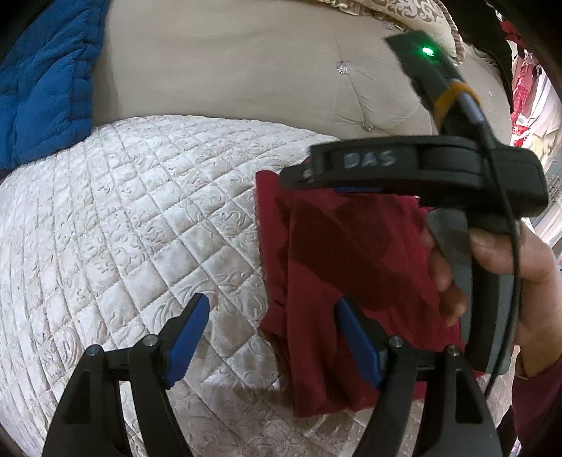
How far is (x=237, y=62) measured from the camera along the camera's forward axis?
24.8 cm

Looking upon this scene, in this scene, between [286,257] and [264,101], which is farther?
[264,101]

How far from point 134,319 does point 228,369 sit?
7.7cm

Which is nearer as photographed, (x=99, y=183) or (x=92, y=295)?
(x=92, y=295)

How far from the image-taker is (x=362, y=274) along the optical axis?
151 mm

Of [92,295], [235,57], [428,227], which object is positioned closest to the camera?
[428,227]

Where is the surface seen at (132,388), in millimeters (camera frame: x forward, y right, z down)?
(45, -44, 47)

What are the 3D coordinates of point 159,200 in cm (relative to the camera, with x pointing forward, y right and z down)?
(18.9, -11.0, -3.8)

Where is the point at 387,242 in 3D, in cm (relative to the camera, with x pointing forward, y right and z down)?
(17.0, 10.2, 0.2)

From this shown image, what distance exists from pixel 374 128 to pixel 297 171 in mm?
280

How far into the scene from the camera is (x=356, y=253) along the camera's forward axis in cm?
15.9

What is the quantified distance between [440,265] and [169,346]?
5.69 inches

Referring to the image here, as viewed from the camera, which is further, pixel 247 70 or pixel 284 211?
pixel 247 70

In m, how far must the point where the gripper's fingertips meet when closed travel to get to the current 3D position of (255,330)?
0.03

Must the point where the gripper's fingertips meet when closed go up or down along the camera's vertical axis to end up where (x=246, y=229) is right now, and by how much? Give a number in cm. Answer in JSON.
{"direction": "up", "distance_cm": 4.4}

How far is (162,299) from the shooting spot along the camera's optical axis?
0.14 metres

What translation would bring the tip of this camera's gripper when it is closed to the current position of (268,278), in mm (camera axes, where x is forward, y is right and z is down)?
(29, -3, -6)

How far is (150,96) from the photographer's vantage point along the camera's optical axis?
0.28 m

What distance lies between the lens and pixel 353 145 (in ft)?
0.27

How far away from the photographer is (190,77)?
0.26 meters

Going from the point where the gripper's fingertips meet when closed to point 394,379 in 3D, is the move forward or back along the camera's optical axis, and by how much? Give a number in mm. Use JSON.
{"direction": "back", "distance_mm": 80}

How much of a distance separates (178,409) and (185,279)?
0.321 feet

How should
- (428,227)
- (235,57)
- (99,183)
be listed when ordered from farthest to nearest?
1. (235,57)
2. (99,183)
3. (428,227)

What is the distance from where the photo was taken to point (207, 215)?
189 mm

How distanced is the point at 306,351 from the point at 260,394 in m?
0.04

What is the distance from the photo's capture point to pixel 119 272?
0.468 feet

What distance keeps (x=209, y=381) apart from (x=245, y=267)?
0.297 feet
